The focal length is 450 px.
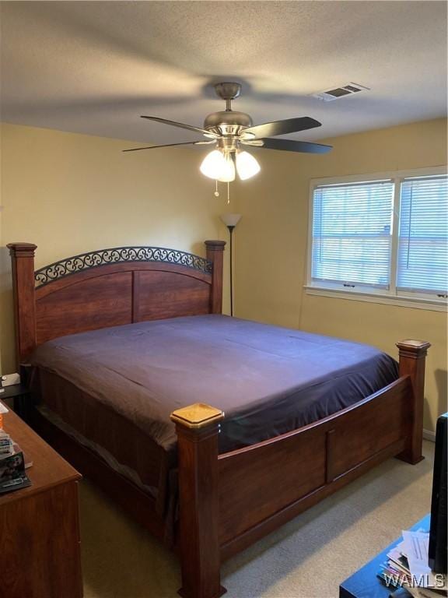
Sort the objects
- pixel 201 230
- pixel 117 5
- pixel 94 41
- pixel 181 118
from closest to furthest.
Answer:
pixel 117 5 < pixel 94 41 < pixel 181 118 < pixel 201 230

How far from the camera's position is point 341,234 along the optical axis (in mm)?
3988

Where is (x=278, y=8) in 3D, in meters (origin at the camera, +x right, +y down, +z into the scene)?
(0.20, -1.05, 1.62)

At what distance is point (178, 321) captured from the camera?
4066mm

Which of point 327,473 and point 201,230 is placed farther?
point 201,230

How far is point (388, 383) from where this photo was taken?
294 centimetres

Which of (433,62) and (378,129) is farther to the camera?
(378,129)

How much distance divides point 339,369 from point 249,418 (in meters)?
0.80

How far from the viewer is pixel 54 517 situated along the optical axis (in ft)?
5.32

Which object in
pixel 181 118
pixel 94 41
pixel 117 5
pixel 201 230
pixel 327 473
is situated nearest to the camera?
pixel 117 5

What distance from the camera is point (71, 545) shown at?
1.67m

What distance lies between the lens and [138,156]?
4105mm

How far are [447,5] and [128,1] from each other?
1.13 meters

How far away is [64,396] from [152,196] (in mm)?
2183

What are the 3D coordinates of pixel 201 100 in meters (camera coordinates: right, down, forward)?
(-0.13, -1.20, 2.73)

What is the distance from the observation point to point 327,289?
13.5 ft

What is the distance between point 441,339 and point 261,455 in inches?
77.8

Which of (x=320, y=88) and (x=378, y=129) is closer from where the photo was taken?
(x=320, y=88)

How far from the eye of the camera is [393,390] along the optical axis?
2834mm

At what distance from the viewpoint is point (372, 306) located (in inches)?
149

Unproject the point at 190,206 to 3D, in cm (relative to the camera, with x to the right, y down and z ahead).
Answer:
(-34, -93, 455)

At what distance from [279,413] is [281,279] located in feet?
7.90

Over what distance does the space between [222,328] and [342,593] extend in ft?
8.17
